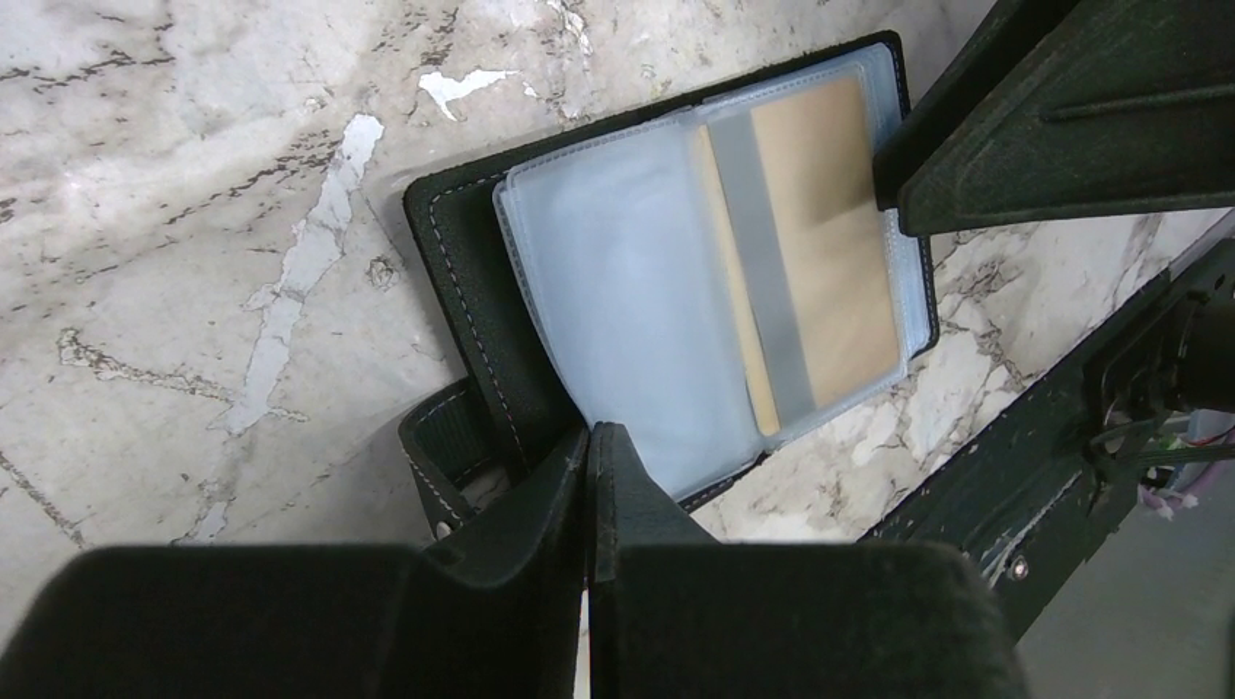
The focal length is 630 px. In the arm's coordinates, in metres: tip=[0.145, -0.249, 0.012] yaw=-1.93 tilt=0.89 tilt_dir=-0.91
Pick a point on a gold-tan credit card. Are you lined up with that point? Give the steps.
Gold-tan credit card: at (816, 248)
Spot straight below the gripper: (580, 430)
Error right in the picture ~ 0.067 m
Error up in the picture ~ 0.044 m
Picture right, in the arm's axes = (cos(yaw), sin(yaw)) = (cos(-1.93), sin(-1.93)) = (-0.352, -0.936)
Picture up, in the arm's axes = (-sin(yaw), cos(yaw)) = (0.936, -0.352)
Move = error right * picture right + error up * picture up = 0.067 * (-0.352, -0.936) + 0.044 * (0.936, -0.352) = (0.018, -0.078) m
New position = tip + move = (0.145, -0.249) + (0.018, -0.078) = (0.163, -0.327) m
Length of the move = sqrt(0.018**2 + (-0.078)**2) = 0.080 m
Lined up (within 0.02 m)? 0.080 >= 0.02, so no
